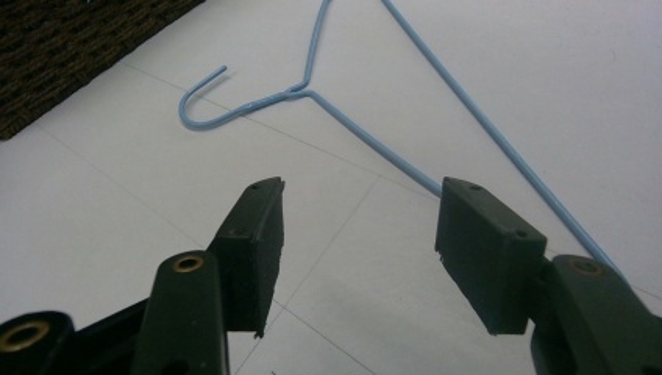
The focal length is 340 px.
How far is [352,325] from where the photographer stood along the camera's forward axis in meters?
0.158

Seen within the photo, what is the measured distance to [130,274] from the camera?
0.192m

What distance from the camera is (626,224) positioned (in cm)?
16.4

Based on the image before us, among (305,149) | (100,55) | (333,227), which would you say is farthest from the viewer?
(100,55)

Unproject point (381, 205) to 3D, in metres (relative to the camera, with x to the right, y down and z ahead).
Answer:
(0.029, 0.010, 0.192)

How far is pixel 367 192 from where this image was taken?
19.8 cm

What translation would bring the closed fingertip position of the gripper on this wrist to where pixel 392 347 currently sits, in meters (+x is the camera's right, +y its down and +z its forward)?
(0.019, 0.065, 0.038)

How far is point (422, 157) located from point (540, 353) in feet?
0.496

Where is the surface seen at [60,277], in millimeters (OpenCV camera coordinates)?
(-159, 53, 198)

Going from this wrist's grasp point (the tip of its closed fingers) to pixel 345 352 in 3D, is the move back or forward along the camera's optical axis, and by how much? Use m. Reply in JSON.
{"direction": "forward", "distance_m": 0.040}

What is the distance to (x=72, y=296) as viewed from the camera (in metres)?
0.190

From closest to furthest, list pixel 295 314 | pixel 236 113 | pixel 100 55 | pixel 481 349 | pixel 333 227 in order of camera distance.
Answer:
pixel 481 349 → pixel 295 314 → pixel 333 227 → pixel 236 113 → pixel 100 55

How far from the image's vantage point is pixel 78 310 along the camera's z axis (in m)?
0.184

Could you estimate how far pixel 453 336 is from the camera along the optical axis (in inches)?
5.85

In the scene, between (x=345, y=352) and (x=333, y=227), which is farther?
(x=333, y=227)

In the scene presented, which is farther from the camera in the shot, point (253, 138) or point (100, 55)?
point (100, 55)

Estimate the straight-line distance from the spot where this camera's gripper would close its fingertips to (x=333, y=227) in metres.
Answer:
0.079

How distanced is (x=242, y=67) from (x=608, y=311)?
0.289m

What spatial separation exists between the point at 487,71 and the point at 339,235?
16.2cm

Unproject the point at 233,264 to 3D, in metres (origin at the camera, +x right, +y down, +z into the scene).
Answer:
(-0.021, 0.017, 0.073)

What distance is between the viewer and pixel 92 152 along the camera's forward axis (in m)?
0.257

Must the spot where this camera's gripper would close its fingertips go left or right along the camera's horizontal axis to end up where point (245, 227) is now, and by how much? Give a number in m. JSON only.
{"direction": "left", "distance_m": 0.028}

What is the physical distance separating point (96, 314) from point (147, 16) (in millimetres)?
283

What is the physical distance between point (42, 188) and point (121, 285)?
0.387 feet

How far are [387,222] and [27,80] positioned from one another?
0.313 m

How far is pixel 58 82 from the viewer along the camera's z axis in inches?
11.49
